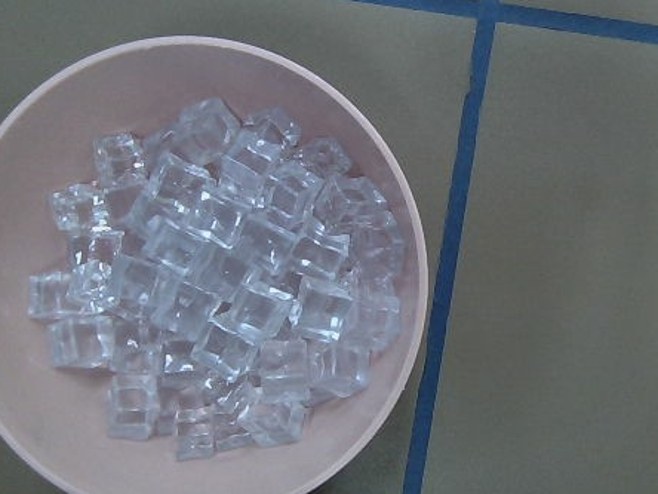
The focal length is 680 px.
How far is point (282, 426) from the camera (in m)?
0.331
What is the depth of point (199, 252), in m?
0.321
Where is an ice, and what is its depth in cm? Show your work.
Position in the image: (80, 341)
Endpoints: (48, 342), (111, 342)
Size in the image = 111 − 48 = 63 px
True size ≈ 3.0 cm
Distance = focal length × true size / size in the image = 680 × 3.0 / 63 = 32.4 cm
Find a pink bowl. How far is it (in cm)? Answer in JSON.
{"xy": [48, 413], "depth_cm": 31.2}
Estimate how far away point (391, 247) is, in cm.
31.7
